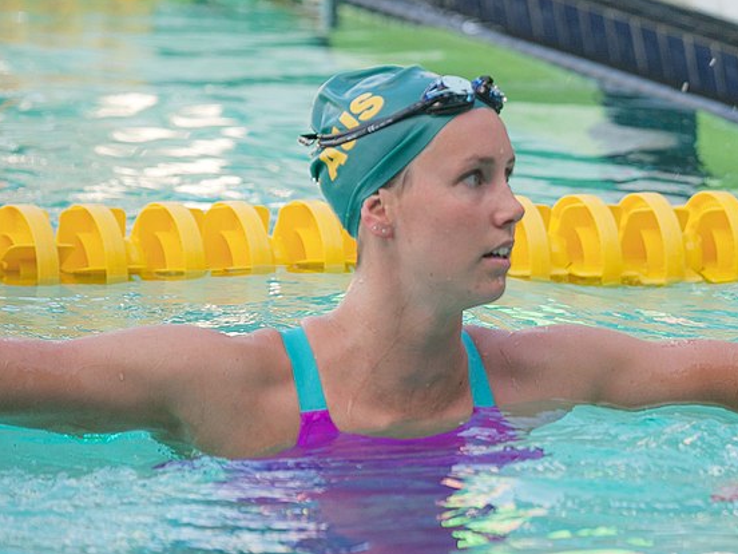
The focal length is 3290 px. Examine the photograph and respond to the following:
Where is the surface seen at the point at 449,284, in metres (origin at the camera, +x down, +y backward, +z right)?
(0.01, -6.53, 0.16)

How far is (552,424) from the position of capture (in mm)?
7489

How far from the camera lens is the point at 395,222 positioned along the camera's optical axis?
264 inches

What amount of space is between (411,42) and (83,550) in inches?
618

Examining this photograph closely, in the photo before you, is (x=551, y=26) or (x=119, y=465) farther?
(x=551, y=26)

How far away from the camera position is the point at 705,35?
1801 cm

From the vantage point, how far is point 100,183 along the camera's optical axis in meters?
14.8

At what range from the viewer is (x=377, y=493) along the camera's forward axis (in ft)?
22.2

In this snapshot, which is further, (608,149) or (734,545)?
(608,149)

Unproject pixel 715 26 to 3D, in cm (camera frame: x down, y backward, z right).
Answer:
(-139, -1817, 192)

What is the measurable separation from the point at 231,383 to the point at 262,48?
14.9m

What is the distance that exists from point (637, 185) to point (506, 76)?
15.3ft

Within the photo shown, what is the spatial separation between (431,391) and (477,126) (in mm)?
701

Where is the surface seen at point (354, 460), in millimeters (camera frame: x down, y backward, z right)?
(391, -6982, -30)

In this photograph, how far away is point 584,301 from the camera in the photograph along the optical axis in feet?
37.0

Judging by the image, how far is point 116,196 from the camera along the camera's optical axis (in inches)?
569

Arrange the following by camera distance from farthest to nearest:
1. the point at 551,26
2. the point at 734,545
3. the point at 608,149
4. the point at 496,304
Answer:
1. the point at 551,26
2. the point at 608,149
3. the point at 496,304
4. the point at 734,545

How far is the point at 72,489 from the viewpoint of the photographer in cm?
699

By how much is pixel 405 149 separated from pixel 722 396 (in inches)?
45.1

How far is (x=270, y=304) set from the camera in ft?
35.7

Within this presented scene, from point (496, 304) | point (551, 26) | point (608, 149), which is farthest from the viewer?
point (551, 26)

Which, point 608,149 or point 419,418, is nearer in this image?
point 419,418

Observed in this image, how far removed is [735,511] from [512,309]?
4.32 meters
